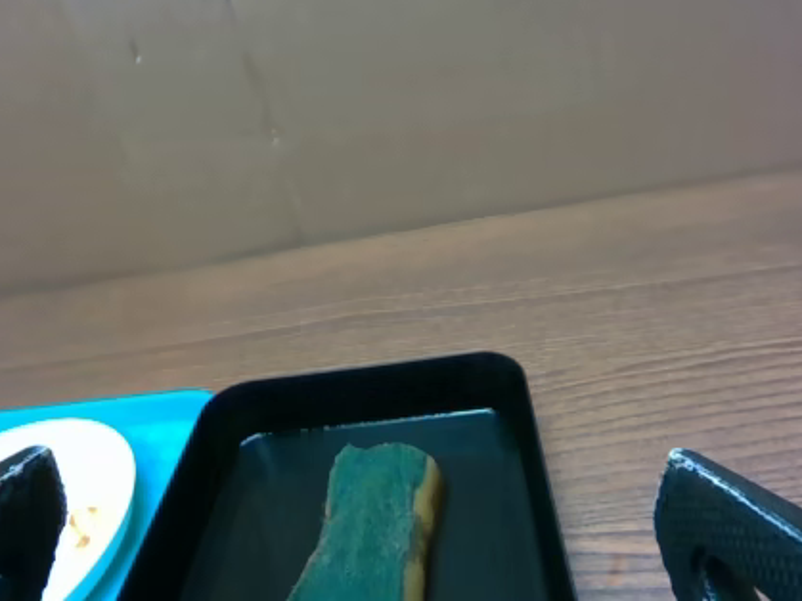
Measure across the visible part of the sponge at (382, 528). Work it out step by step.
Physical size ~ 4.8 cm
Edges: (325, 518), (429, 537)
Size in the image = sqrt((429 - 325)**2 + (537 - 518)**2) = 106 px
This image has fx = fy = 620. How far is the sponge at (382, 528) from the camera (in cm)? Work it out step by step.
Depth = focal length * physical size / size in the image = 620 * 4.8 / 106 = 28.1 cm
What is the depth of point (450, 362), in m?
0.355
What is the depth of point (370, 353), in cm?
45.4
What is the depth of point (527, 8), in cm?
52.7
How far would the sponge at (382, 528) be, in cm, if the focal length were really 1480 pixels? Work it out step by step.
Depth = focal length * physical size / size in the image = 1480 * 4.8 / 106 = 67.0 cm
